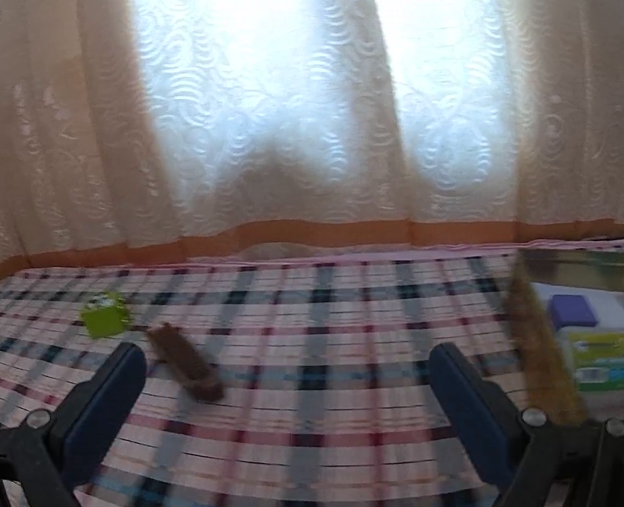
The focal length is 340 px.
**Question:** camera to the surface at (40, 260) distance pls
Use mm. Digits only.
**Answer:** 422

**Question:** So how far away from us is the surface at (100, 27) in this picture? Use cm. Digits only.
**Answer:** 26.0

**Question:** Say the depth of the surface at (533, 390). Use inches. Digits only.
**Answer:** 7.0

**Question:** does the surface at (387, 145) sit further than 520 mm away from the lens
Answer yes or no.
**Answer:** No.

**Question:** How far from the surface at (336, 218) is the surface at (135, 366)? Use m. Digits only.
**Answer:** 0.319

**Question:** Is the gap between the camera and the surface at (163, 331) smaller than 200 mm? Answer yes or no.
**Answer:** No.

